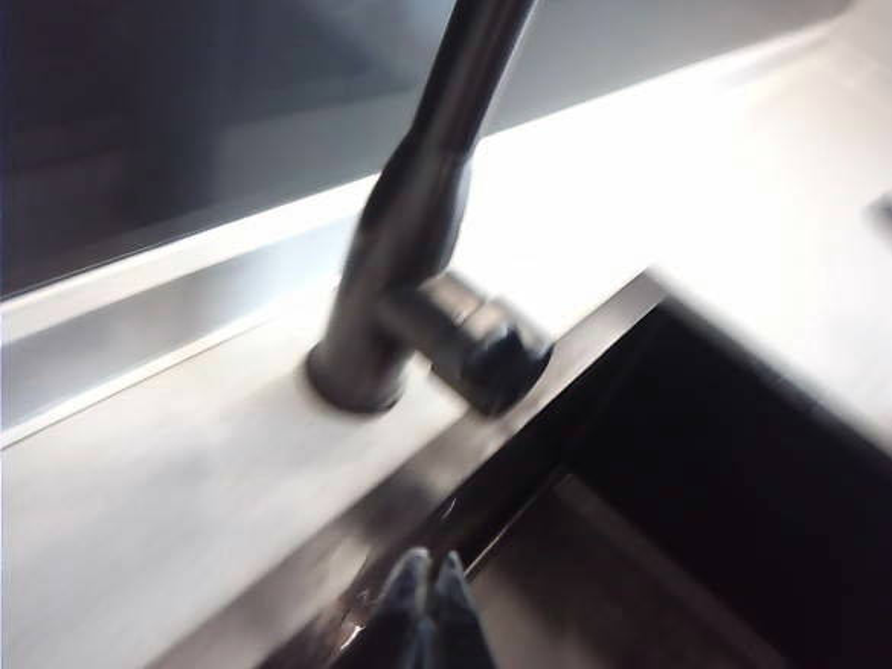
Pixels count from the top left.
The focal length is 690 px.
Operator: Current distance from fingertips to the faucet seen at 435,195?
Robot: It's 169 millimeters.
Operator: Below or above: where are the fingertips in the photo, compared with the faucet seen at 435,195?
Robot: The fingertips appear below the faucet seen at 435,195 in the photo.
